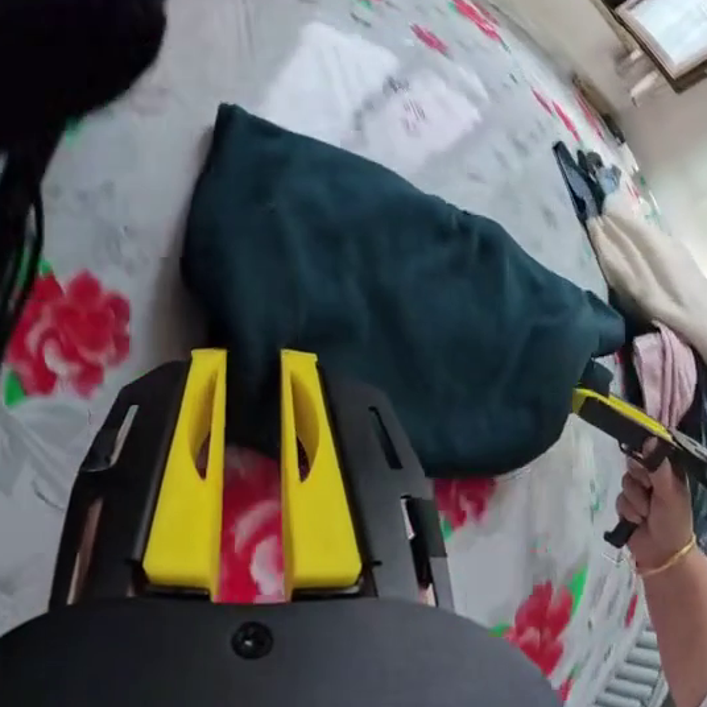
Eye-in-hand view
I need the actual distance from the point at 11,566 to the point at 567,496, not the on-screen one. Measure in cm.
They're about 55.8 cm apart.
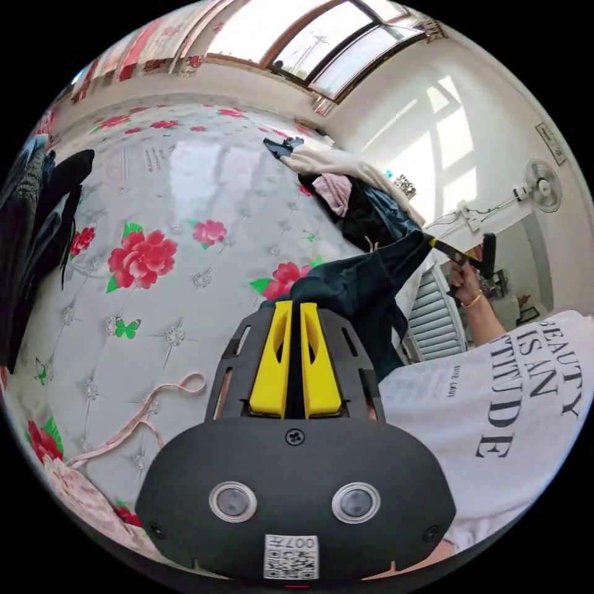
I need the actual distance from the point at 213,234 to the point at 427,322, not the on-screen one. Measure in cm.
They're about 241.1 cm apart.
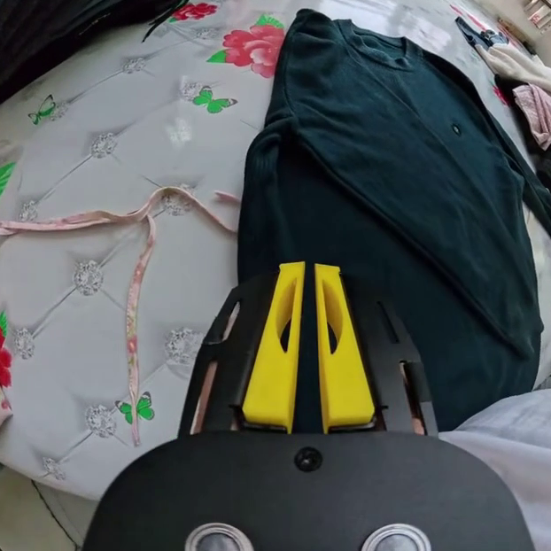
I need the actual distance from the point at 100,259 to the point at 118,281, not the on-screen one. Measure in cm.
They're about 3.1 cm apart.
